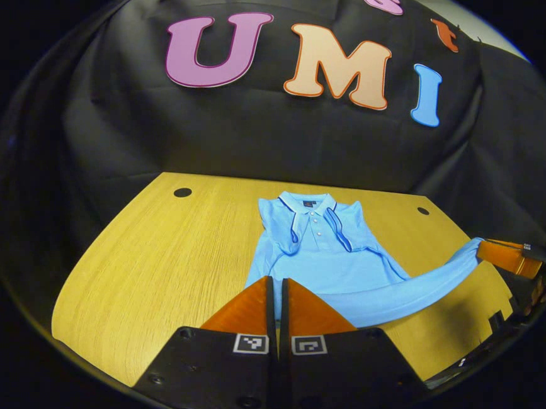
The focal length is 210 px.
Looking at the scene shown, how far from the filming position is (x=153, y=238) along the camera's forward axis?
36.8 cm

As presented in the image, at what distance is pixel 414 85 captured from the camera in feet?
1.412

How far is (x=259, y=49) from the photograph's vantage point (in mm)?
383

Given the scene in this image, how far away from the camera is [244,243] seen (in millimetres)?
401

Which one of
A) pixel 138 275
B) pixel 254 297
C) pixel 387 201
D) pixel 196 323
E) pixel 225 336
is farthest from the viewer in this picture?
pixel 387 201

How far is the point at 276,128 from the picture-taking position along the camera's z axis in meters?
0.546

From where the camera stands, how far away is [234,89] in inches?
18.10

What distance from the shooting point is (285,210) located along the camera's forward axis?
1.686 feet

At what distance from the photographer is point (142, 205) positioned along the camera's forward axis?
18.07 inches

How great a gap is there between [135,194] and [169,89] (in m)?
0.439

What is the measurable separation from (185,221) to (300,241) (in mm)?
266

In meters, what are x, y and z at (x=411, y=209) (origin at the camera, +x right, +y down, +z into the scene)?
(0.497, 0.022, 0.600)

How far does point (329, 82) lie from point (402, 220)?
0.518 metres

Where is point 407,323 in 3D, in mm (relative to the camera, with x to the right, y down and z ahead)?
(226, 235, 225)

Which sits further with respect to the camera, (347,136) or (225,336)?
(347,136)

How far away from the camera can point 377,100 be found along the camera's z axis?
1.573ft

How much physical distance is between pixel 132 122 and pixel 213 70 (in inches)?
12.57

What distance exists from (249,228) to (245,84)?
0.431 metres

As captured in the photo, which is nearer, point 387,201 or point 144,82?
point 144,82

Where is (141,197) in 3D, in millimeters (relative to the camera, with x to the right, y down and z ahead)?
(-380, -21, 490)

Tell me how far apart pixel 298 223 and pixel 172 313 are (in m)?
0.346

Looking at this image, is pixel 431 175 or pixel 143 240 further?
pixel 431 175

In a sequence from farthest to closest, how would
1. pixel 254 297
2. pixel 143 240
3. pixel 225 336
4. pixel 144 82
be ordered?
pixel 144 82 > pixel 143 240 > pixel 254 297 > pixel 225 336
